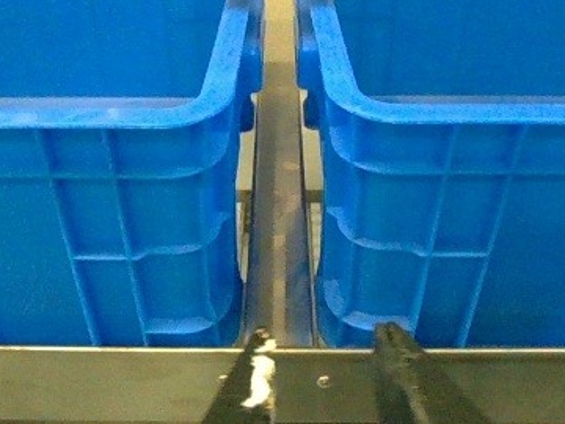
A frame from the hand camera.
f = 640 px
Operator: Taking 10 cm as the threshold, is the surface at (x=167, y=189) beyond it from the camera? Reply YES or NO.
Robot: YES
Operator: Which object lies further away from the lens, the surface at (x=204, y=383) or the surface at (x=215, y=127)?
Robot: the surface at (x=204, y=383)
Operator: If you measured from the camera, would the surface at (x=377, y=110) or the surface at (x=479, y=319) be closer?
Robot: the surface at (x=377, y=110)
